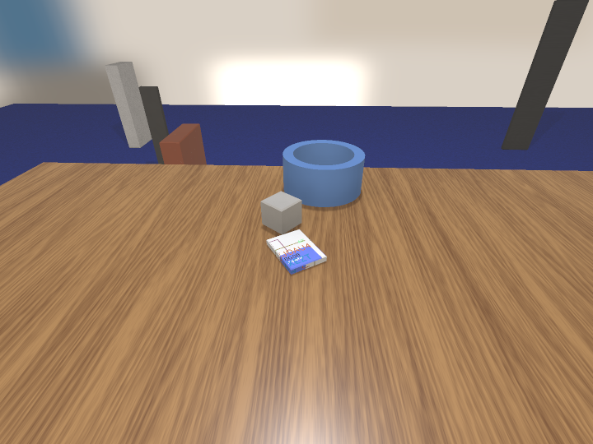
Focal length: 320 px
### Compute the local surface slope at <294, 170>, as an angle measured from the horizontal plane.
90°

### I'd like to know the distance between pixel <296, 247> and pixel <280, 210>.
4 cm

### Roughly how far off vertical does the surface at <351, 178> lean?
0°

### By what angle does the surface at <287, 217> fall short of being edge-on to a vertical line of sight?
0°

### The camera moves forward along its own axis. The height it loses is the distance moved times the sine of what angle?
33°

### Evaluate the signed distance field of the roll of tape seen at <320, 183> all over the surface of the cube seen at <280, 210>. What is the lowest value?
3 cm

